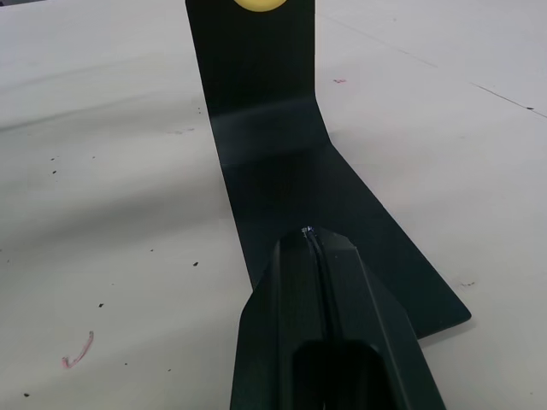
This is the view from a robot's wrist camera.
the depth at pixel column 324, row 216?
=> approx. 12.5 centimetres
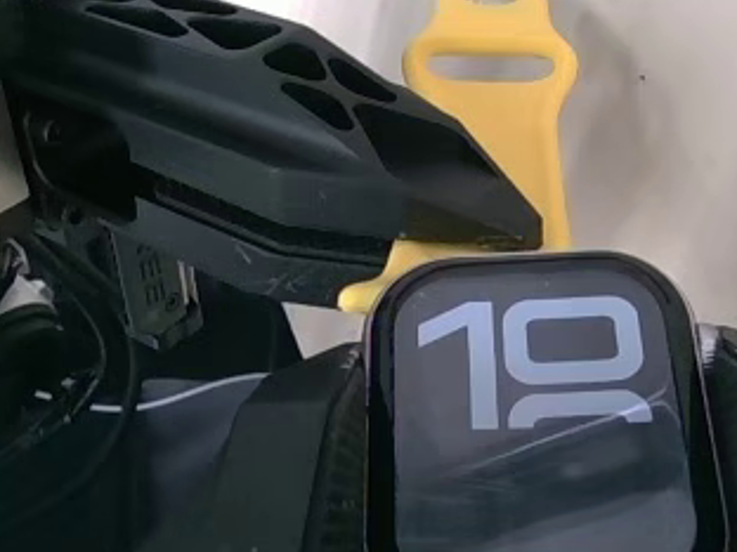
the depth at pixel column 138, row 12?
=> approx. 12.0 centimetres
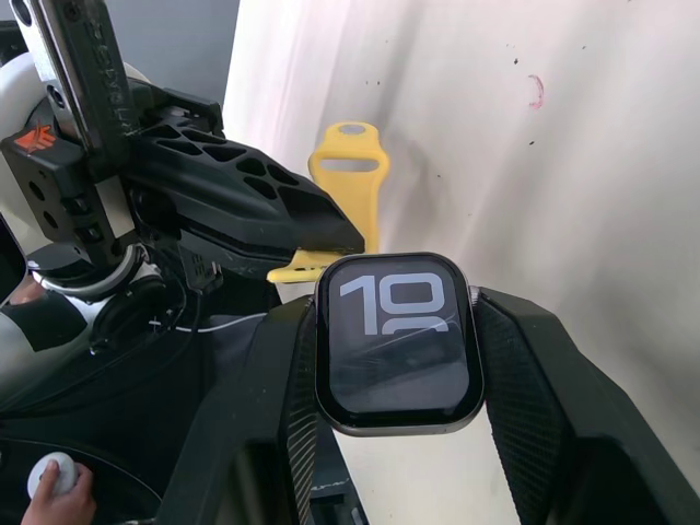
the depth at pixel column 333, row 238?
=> approx. 10.6 centimetres
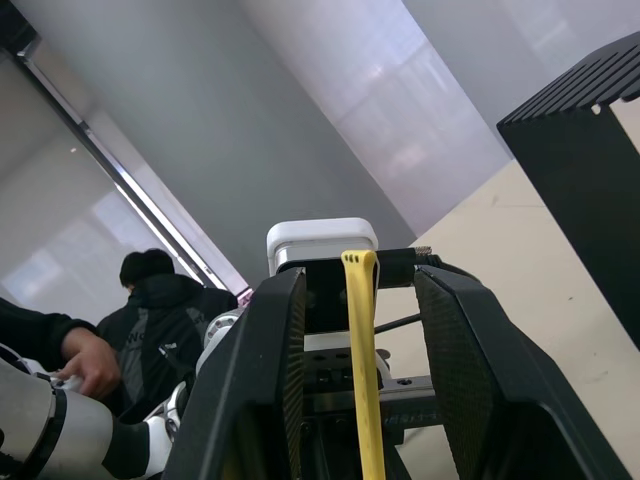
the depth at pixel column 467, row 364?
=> approx. 6.6 centimetres
